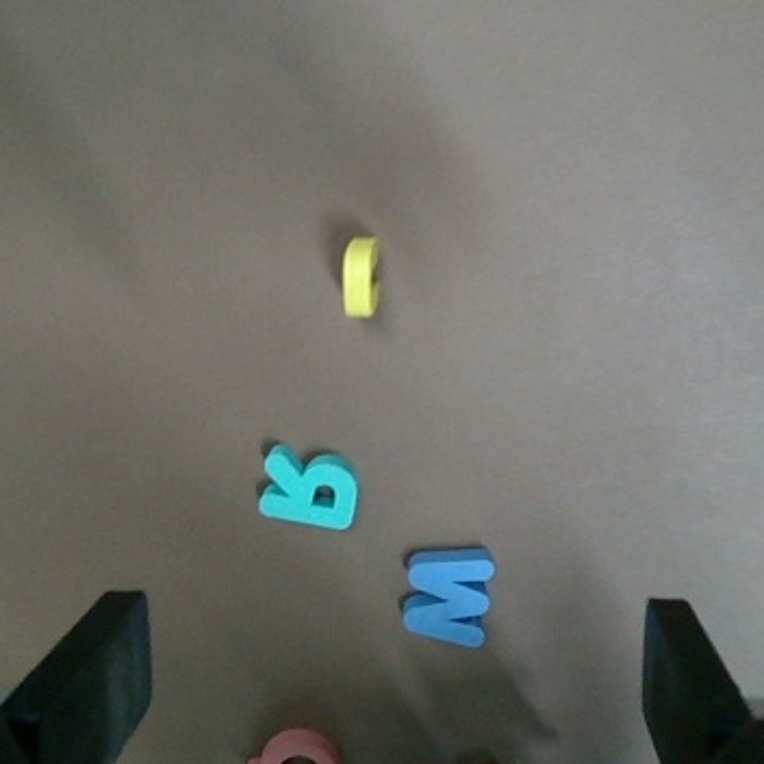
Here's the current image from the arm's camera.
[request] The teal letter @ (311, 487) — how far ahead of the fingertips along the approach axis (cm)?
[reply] 13.5 cm
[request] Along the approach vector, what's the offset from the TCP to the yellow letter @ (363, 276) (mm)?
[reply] 106 mm
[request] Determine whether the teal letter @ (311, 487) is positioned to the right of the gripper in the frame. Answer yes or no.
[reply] no
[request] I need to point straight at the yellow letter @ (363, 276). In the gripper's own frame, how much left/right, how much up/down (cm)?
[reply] left: 1.7 cm and up: 6.7 cm
